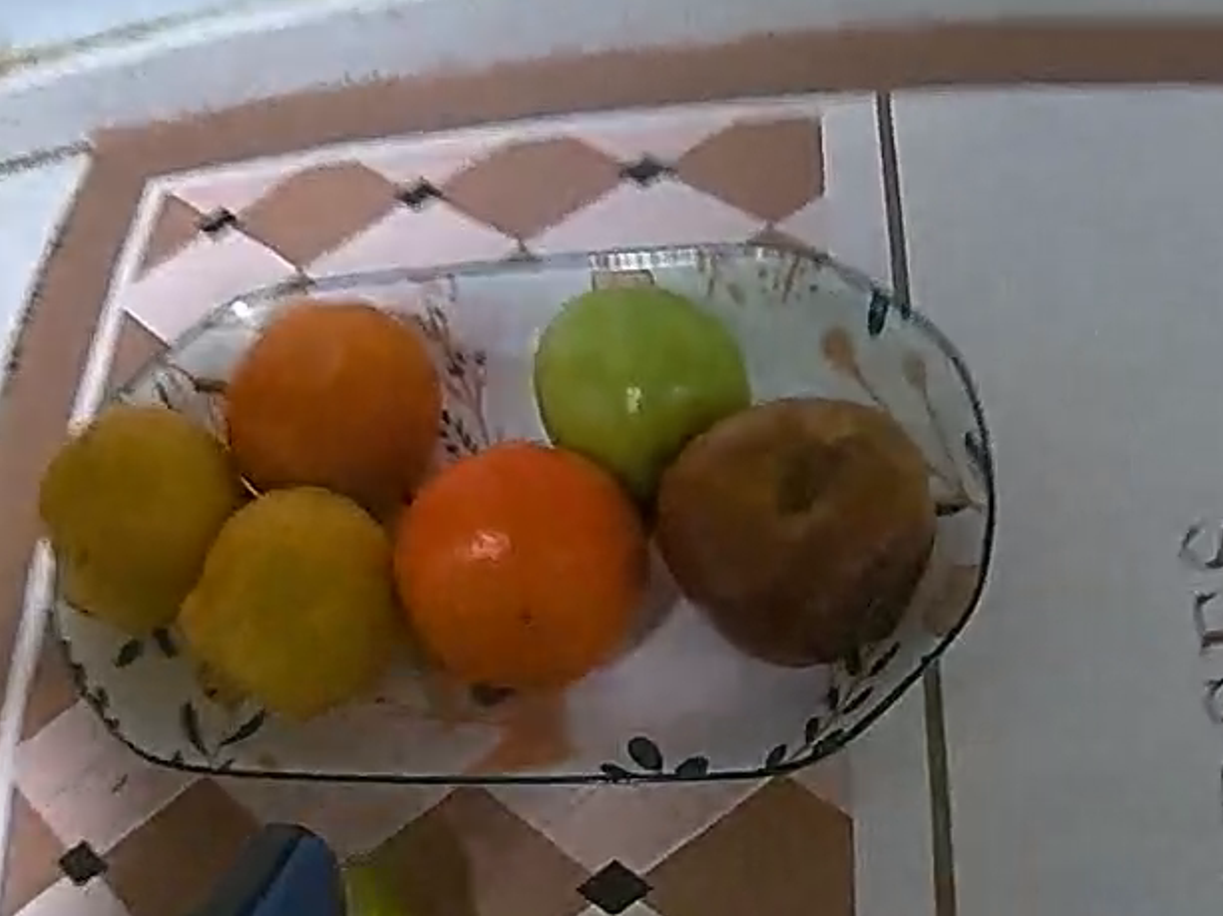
camera to the yellow fruit at (134, 499) distance pls
Use a full sentence.
The range from the camera to the yellow fruit at (134, 499) is 29.0 centimeters.
Check whether the orange at (523, 561) measures more than 3 centimeters from side to side. Reply YES or NO.
YES
